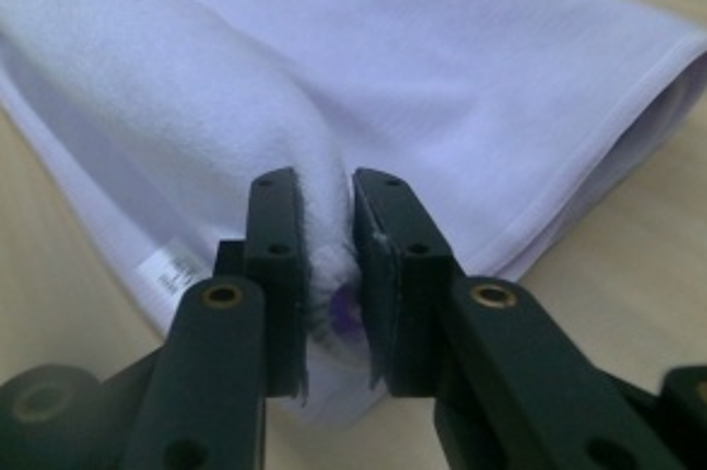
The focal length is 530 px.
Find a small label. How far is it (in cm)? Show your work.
Position in the image: (174, 268)
Edge pixels: (157, 284), (195, 253)
Apparent size = sqrt((195 - 157)**2 + (284 - 253)**2) = 49 px
Real size ~ 1.6 cm
Distance = focal length * real size / apparent size = 530 * 1.6 / 49 = 17.3 cm
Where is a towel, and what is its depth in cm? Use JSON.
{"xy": [211, 42], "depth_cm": 15.7}
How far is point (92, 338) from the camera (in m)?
0.17
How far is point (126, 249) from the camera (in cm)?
18.6
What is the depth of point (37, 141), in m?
0.23
